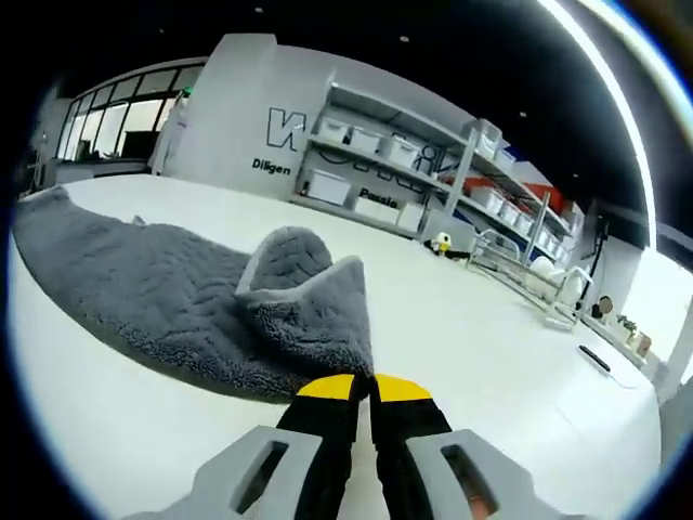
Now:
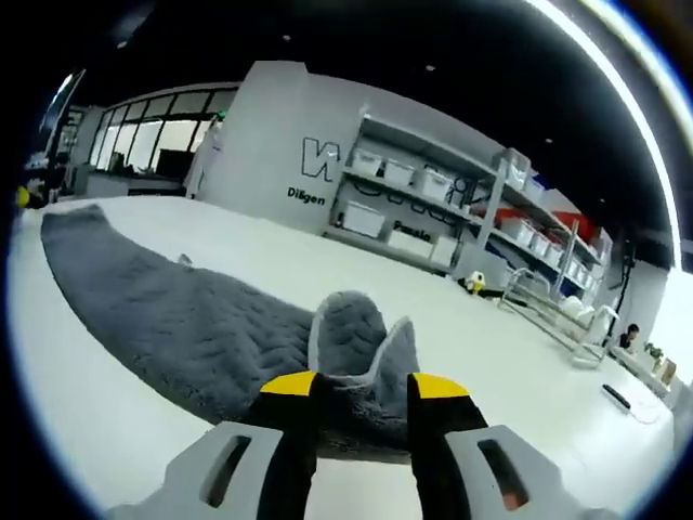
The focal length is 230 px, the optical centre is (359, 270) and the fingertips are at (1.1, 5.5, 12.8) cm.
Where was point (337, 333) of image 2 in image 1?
[278, 264]
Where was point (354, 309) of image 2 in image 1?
[299, 241]
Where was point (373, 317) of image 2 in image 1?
[320, 254]
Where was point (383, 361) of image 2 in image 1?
[318, 287]
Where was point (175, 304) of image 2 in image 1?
[123, 256]
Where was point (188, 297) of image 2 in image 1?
[136, 248]
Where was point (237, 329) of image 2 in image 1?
[176, 270]
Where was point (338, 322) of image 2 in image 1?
[280, 253]
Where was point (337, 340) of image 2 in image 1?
[276, 271]
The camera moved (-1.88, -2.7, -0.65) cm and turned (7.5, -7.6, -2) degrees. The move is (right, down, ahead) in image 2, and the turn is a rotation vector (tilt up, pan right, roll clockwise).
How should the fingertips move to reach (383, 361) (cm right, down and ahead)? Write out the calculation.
Same point in image 1: (318, 287)
Lens distortion: too large to triangulate
Depth ≈ 16.4 cm
Right of the camera ≈ 1.8 cm
Down from the camera ≈ 6.9 cm
From the fingertips = (right, down, depth) - fingertips = (1.8, 6.9, 16.4) - (1.1, 5.5, 12.8) = (0.7, 1.4, 3.6) cm
Would the fingertips close on that exact spot? no
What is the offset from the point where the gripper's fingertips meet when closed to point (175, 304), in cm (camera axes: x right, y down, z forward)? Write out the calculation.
Same point in image 1: (123, 256)
Lens distortion: too large to triangulate
Depth ≈ 16.1 cm
Right of the camera ≈ -17.0 cm
Down from the camera ≈ 3.2 cm
From the fingertips = (right, down, depth) - fingertips = (-17.0, 3.2, 16.1) - (1.1, 5.5, 12.8) = (-18.1, -2.3, 3.3) cm
Would the fingertips close on that exact spot? no
